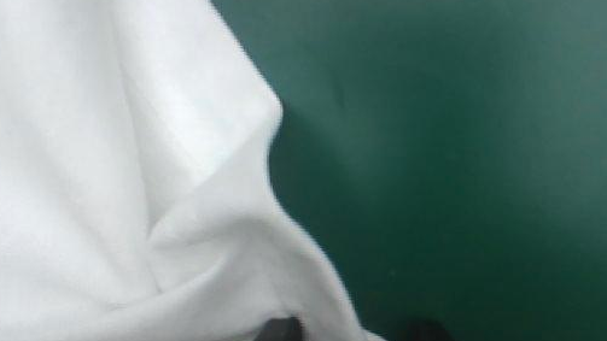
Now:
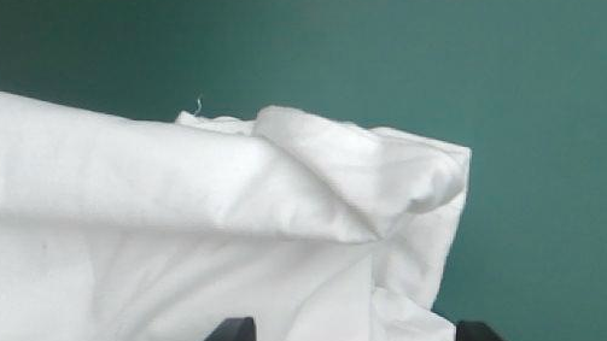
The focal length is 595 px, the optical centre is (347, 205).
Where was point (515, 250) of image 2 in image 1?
out of view
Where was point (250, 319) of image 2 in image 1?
on the gripper
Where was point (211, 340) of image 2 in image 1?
on the gripper
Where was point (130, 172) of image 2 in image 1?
out of view
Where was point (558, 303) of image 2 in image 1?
out of view
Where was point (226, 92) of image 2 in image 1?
out of view
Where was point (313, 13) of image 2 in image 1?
out of view
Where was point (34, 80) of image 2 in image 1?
out of view
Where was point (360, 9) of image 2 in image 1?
out of view
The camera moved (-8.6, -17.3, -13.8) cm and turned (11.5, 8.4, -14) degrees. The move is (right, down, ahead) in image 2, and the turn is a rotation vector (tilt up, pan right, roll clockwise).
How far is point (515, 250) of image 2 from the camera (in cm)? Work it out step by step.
Same point in image 1: out of view, so can't triangulate
Estimated depth ≈ 24.0 cm
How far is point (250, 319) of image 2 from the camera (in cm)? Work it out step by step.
Same point in image 1: it moves with the camera, so can't triangulate
Estimated depth ≈ 11.7 cm
